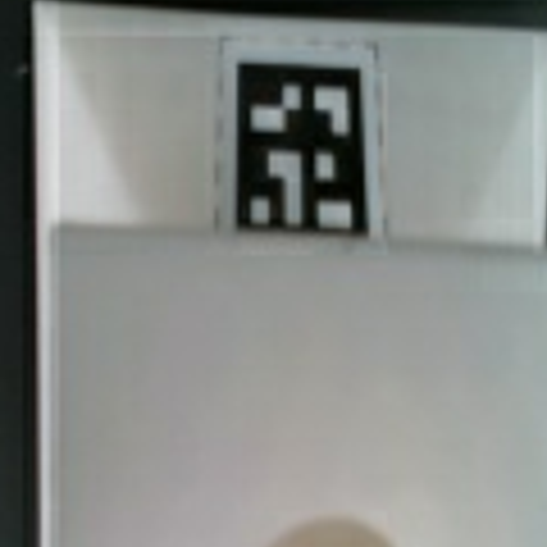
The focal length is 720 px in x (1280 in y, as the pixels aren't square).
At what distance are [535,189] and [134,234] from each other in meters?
0.089

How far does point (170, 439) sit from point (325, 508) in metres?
0.016

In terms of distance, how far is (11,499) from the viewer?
133mm

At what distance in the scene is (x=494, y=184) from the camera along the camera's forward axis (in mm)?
134

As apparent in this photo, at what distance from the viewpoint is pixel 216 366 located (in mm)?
71

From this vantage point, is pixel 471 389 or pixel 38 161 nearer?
pixel 471 389

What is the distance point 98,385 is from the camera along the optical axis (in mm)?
70

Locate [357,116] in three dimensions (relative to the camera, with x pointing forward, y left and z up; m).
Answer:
(0.119, -0.014, 0.014)

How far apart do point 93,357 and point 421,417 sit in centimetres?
3.3

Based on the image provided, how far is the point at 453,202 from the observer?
133mm

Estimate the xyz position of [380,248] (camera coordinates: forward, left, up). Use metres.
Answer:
(0.073, -0.011, 0.001)

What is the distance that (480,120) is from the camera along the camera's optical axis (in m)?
0.133

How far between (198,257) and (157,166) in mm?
56

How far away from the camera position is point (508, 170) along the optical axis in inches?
5.26

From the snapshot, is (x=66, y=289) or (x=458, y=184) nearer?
(x=66, y=289)

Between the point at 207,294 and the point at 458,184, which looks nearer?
the point at 207,294

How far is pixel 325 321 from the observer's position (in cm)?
7.1

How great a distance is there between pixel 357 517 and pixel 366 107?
5.5 centimetres

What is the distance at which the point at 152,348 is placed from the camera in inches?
2.76

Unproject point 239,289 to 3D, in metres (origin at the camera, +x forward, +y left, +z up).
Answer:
(0.071, 0.003, -0.001)
